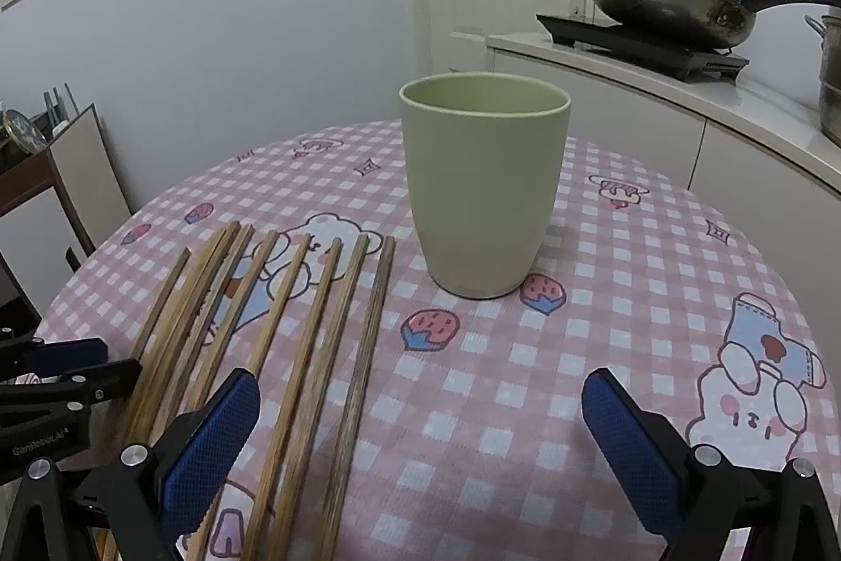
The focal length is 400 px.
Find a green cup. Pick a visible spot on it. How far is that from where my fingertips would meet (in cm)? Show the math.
Where the fingertips would meet: at (422, 371), depth ≈ 12.9 cm
Green cup: at (485, 188), depth ≈ 16.0 cm
Forward = object depth − fingertip depth = 16.0 − 12.9 = 3.1 cm
Right of the fingertips ≈ 2.6 cm
Down from the fingertips ≈ -6.6 cm
Total distance = √(forward² + right² + down²) = √(3.1² + 2.6² + (-6.6)²) = 7.7 cm
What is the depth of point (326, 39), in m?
1.368
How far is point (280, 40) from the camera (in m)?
1.283
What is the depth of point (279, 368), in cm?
17.9
